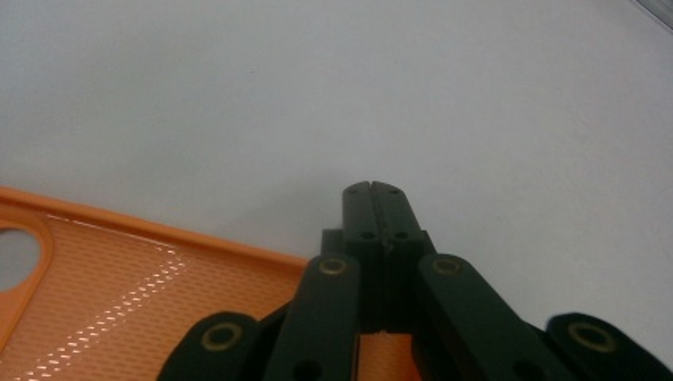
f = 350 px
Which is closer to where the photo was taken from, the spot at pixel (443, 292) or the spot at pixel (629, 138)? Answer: the spot at pixel (443, 292)
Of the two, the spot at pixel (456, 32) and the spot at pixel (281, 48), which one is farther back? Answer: the spot at pixel (456, 32)
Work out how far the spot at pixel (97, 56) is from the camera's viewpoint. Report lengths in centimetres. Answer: approx. 12.0 centimetres
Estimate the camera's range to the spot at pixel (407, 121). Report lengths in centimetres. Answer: approx. 14.1 centimetres
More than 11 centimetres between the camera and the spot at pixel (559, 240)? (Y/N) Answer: Y
